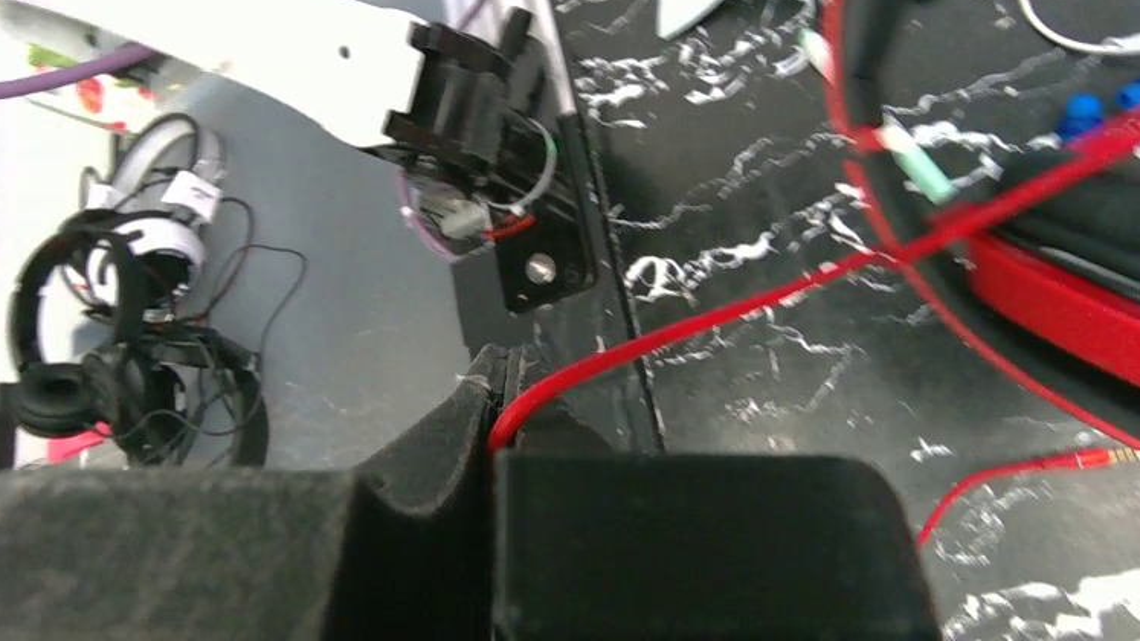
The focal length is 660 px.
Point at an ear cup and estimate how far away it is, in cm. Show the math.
Location: (49, 400)
Opposite edges: (34, 366), (65, 436)
Size in the image = √((65 - 34)² + (436 - 366)²) = 77 px
Actual size ≈ 6.7 cm
Distance from the camera = focal length × actual size / size in the image = 660 × 6.7 / 77 = 57.4 cm
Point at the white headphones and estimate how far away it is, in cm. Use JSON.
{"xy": [162, 225], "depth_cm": 61.3}
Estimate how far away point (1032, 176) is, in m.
0.160
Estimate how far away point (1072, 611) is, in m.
0.280
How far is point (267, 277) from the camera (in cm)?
61.1
